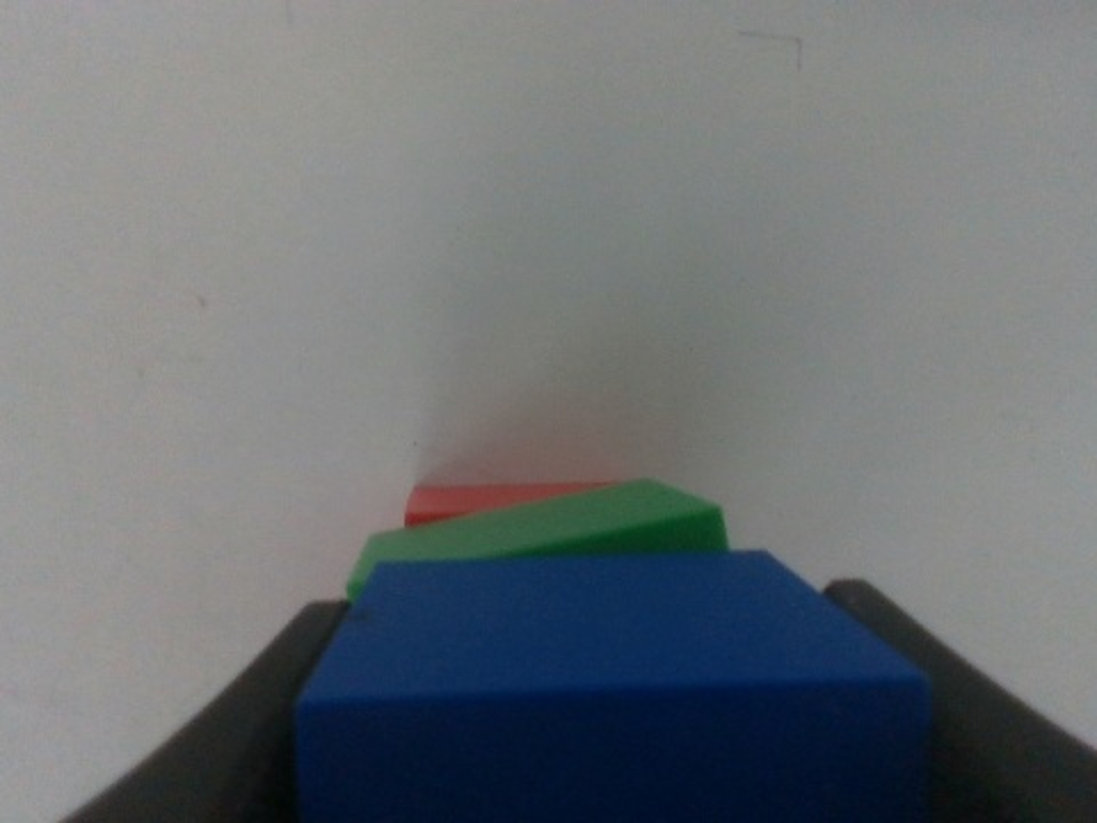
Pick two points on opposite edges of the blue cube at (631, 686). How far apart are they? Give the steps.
True size ≈ 5.6 cm
Opposite edges: (305, 686), (929, 686)
Size in the image = 929 − 305 = 624 px
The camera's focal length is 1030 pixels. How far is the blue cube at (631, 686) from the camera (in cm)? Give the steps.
Depth = focal length × true size ÷ size in the image = 1030 × 5.6 ÷ 624 = 9.2 cm
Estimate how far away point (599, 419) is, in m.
0.230
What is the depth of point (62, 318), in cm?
21.6
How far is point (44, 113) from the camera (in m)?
0.216
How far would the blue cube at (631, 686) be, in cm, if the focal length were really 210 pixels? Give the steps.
Depth = focal length × true size ÷ size in the image = 210 × 5.6 ÷ 624 = 1.9 cm
